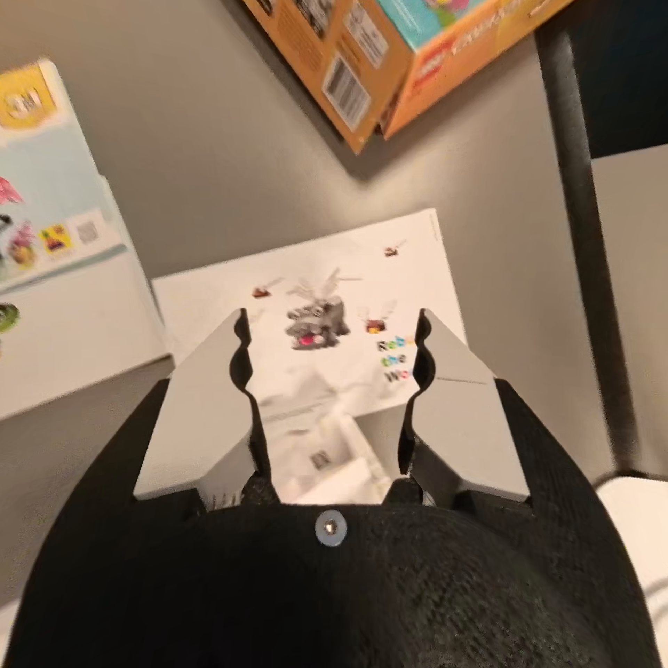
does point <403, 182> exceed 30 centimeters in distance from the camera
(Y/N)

N

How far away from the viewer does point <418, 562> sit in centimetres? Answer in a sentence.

The distance between the camera and point <418, 562> comes out to 4.6 centimeters.

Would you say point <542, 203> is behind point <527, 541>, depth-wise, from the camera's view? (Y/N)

Y

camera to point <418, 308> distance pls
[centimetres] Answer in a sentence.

From the viewpoint of this photo, point <418, 308> is 19.8 centimeters away.

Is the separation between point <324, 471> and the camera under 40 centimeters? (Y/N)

Y

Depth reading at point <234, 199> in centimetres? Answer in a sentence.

The estimated depth of point <234, 199> from the camera is 19.0 centimeters.

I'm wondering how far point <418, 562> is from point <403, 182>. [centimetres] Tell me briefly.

The straight-line distance between point <403, 182> and point <418, 562> is 20.9 centimeters.

